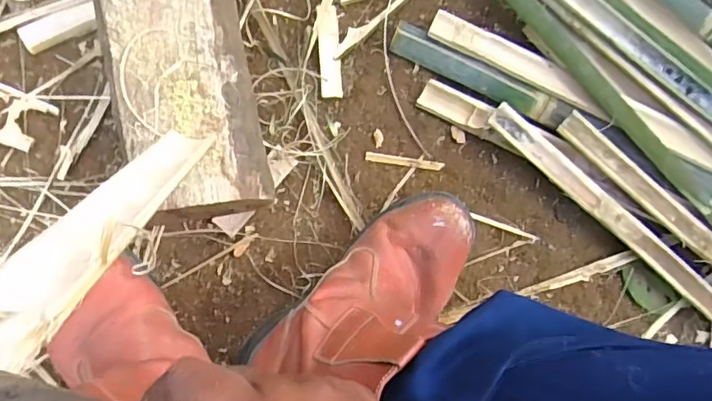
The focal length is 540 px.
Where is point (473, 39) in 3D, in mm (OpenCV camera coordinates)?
(137, -187, 628)

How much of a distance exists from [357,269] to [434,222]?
9.5 cm

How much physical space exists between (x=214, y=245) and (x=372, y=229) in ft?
0.585

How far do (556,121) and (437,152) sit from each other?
141 mm

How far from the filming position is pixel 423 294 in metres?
0.574

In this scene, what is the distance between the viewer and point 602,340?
1.267 ft

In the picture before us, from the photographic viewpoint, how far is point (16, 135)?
0.599 m

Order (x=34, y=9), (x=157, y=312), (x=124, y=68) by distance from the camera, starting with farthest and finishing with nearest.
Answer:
(x=34, y=9) → (x=157, y=312) → (x=124, y=68)

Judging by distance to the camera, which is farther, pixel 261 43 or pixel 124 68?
pixel 261 43

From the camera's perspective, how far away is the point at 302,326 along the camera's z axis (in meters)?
0.475

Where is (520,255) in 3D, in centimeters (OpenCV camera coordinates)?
(19.2, 6.5, 63.5)

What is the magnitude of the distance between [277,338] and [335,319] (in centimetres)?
7.0

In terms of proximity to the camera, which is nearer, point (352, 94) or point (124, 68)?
point (124, 68)

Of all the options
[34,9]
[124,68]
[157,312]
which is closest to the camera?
[124,68]

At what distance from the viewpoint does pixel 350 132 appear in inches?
24.59

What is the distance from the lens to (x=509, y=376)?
14.23 inches

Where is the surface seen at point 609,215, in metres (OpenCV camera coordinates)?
(0.289, 0.017, 0.616)

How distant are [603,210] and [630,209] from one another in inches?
1.21

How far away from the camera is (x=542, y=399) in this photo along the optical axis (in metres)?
0.341

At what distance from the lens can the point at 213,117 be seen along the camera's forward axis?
1.579ft

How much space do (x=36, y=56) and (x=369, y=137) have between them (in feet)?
1.251

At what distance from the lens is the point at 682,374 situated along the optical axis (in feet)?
1.063

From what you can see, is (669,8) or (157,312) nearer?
(157,312)
